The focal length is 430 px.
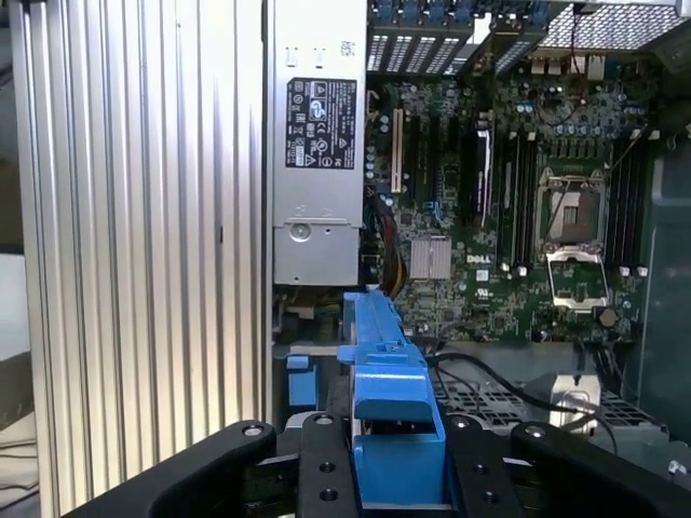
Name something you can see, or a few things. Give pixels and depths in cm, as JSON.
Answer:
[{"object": "blue bracket", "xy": [391, 394], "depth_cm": 10.7}]

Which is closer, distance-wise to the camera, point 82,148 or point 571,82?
point 571,82

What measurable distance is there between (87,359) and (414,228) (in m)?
0.414

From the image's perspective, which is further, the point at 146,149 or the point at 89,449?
the point at 89,449

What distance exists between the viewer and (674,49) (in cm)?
39.2

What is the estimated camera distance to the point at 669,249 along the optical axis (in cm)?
45.3

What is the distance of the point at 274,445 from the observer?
0.362 feet

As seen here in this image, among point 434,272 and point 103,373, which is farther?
point 103,373

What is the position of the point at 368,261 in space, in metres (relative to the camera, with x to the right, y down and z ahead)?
(0.025, -0.004, 0.447)

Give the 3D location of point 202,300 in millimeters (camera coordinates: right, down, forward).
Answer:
(-169, 42, 506)

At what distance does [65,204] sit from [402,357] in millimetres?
508

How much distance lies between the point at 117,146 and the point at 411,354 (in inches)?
18.81

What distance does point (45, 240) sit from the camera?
0.495 metres

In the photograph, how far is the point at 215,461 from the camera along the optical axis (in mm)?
96

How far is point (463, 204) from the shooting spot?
440 millimetres

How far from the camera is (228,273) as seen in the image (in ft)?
1.651

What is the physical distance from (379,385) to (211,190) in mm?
432

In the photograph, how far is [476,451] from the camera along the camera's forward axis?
101mm
